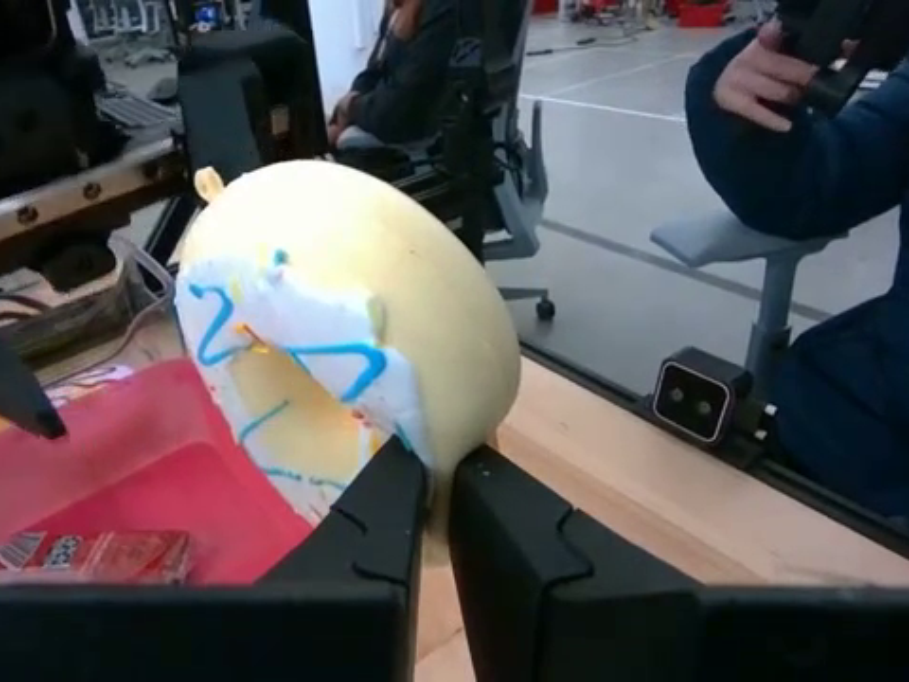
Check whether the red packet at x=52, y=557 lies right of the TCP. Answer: no
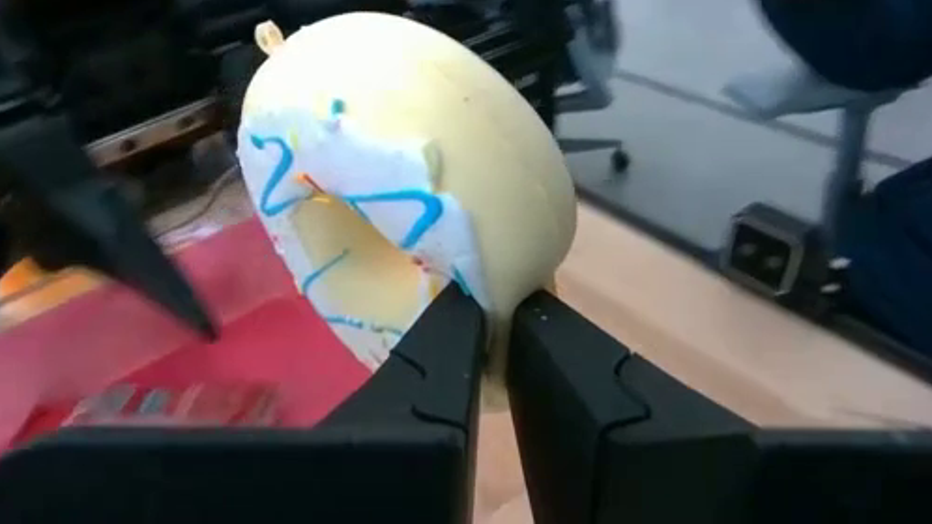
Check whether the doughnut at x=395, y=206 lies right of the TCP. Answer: no
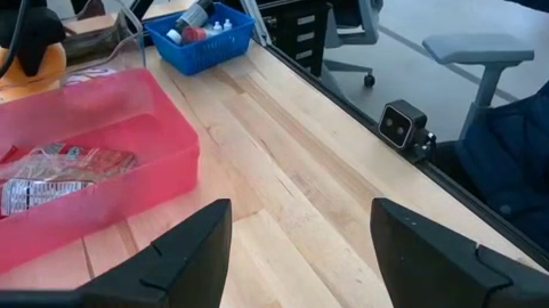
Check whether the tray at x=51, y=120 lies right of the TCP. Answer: no
